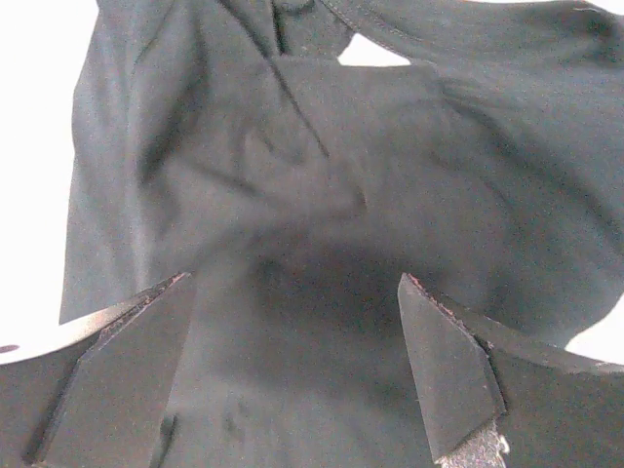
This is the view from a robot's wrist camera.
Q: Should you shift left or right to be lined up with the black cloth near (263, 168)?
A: left
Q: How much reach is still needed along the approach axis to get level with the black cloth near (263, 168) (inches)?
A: approximately 2.7 inches
